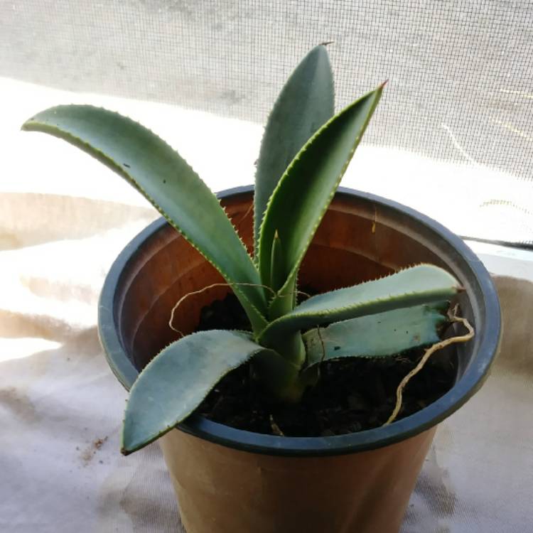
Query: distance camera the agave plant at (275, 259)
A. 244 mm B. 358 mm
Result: B
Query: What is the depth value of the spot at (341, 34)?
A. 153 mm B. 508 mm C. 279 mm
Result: B
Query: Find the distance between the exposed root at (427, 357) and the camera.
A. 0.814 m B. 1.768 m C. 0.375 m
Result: C
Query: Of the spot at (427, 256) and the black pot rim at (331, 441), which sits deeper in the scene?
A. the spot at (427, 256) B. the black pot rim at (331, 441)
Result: A
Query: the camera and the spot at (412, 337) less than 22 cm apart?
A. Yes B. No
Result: B
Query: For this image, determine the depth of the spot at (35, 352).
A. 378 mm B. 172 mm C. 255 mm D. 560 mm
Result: D
